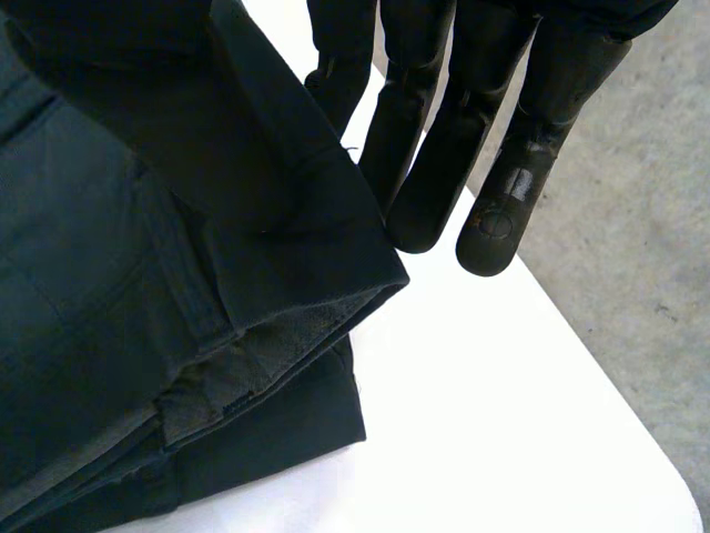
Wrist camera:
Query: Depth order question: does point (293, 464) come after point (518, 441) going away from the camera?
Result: No.
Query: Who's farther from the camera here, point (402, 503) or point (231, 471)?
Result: point (402, 503)
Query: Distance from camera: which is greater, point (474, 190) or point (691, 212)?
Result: point (474, 190)
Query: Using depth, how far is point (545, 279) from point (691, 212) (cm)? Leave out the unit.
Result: 18.6
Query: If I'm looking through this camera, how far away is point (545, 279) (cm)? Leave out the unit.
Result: 62.0
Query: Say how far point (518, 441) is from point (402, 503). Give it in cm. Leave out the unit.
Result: 16.3
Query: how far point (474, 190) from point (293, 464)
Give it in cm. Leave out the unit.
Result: 51.1
